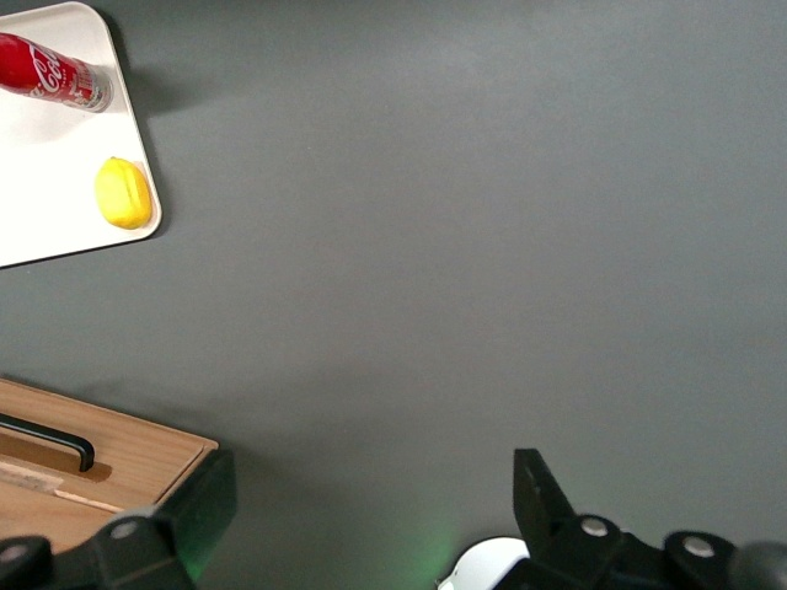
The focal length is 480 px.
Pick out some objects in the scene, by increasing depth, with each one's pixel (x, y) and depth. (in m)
red Coca-Cola bottle: [27, 68]; 0.444 m
yellow lemon: [122, 193]; 0.549 m
wooden drawer box: [137, 462]; 0.557 m
white tray: [51, 154]; 0.572 m

